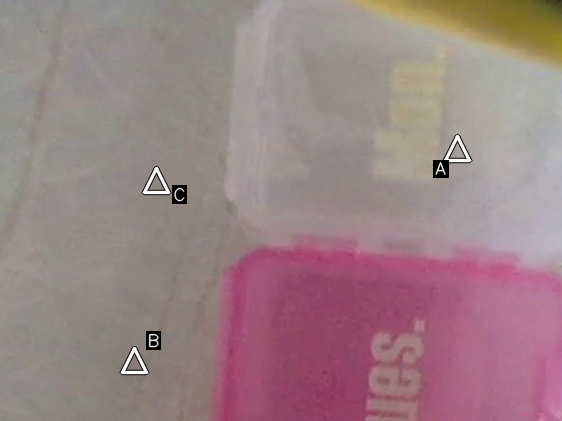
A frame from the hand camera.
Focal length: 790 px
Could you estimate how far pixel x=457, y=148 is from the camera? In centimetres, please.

Roughly 8.7 cm.

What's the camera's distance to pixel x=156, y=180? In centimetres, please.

Maybe 11.4 cm.

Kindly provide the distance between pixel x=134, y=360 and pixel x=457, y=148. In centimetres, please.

They're about 5.7 cm apart.

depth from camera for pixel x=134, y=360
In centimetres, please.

It's about 11.4 cm away.

